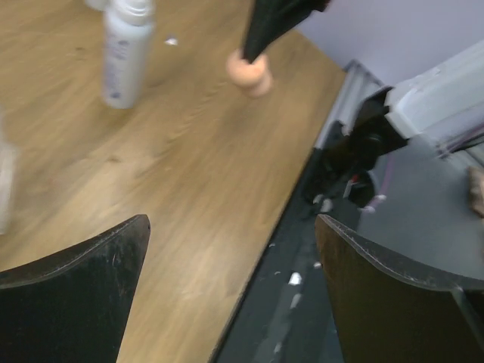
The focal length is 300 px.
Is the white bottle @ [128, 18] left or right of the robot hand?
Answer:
Left!
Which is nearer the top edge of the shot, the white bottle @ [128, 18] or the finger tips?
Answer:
The white bottle @ [128, 18] is closer to the top edge than the finger tips.
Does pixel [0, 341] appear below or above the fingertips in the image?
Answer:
In the image, pixel [0, 341] is below the fingertips.
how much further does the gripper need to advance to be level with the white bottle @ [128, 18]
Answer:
The white bottle @ [128, 18]: 0.206 metres.
